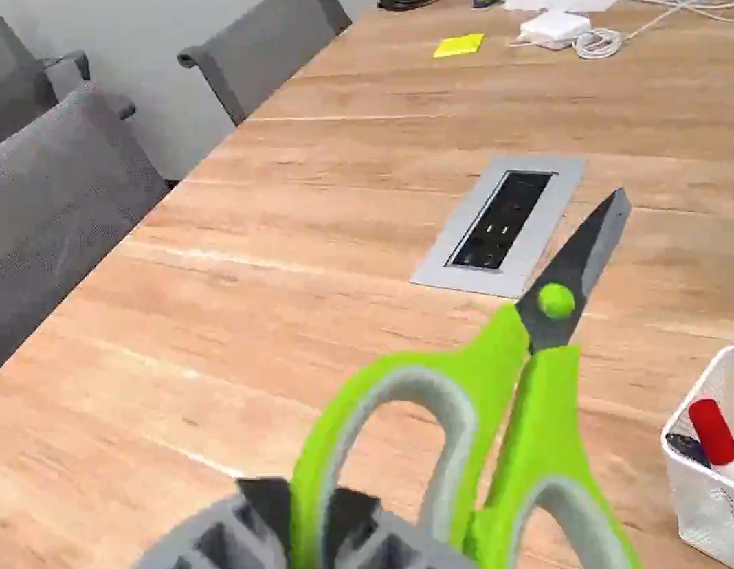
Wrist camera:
Which one is more in the foreground, the spot at (x=610, y=293) or the red cap at (x=717, y=437)?
=> The red cap at (x=717, y=437).
Report the depth difference of the spot at (x=174, y=128) with respect to the spot at (x=302, y=61).
=> Approx. 101.5 centimeters.
which one closer to camera, the spot at (x=135, y=61) or the spot at (x=89, y=342)?
=> The spot at (x=89, y=342).
What is the direct line distance between the red cap at (x=717, y=437) and the spot at (x=135, y=61)?
=> Approx. 227.9 centimeters.
